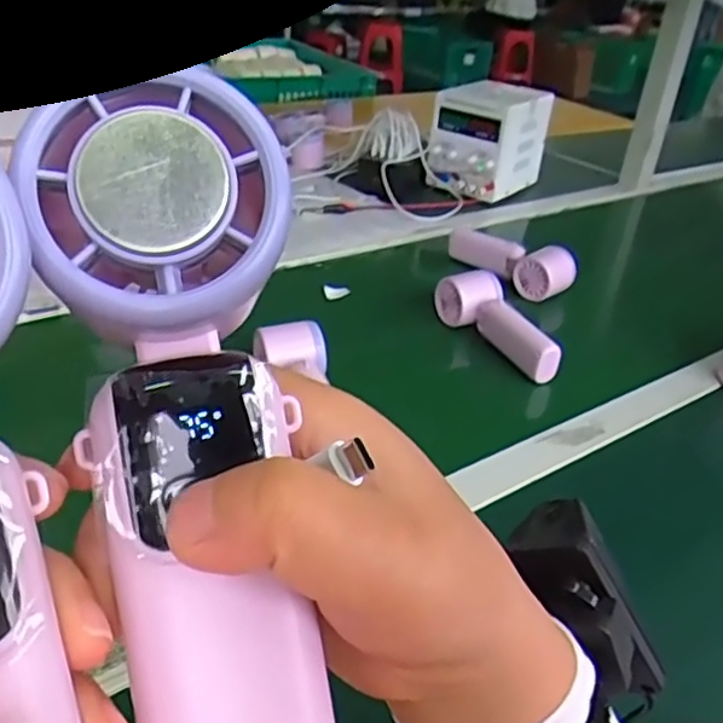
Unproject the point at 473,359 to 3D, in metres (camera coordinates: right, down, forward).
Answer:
(0.124, -0.002, 0.821)

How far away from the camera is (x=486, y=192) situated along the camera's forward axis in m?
1.196

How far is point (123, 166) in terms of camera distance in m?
0.147

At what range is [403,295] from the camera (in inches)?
51.39

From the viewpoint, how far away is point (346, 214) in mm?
1060

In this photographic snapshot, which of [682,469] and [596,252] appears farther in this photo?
[596,252]

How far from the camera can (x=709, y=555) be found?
589 millimetres

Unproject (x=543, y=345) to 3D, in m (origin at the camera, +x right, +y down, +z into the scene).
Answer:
(0.176, -0.016, 0.716)

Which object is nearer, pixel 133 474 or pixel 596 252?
pixel 133 474

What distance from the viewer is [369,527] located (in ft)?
0.494

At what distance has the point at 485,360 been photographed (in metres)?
0.809

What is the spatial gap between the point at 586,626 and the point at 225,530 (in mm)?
144

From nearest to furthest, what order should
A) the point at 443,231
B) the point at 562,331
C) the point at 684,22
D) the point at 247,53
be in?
1. the point at 443,231
2. the point at 684,22
3. the point at 562,331
4. the point at 247,53

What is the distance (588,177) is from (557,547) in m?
1.386

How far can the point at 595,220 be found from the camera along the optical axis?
1.546m

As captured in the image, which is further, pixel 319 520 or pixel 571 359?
pixel 571 359

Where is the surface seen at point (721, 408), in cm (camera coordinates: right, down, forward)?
(35.7, 4.6, 73.5)

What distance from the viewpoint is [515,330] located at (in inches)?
29.13

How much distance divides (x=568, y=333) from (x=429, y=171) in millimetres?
729

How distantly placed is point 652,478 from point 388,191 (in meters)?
0.622

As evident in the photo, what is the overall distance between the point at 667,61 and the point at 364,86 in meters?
0.782

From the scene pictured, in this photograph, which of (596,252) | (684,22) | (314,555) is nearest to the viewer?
(314,555)

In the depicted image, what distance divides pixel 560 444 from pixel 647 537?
0.356 feet
